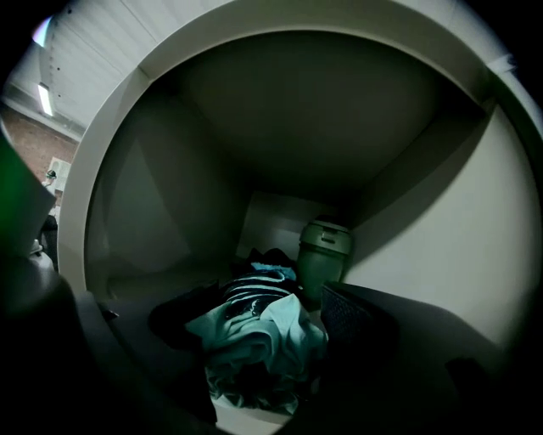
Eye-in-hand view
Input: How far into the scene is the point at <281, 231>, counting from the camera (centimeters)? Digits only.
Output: 39.7
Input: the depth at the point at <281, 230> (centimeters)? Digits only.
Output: 39.7
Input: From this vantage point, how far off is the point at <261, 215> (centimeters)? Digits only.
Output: 41.3
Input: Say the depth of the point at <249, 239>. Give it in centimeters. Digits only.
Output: 42.2
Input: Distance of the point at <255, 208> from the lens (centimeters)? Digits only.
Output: 41.9
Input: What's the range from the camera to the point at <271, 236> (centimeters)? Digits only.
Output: 40.4
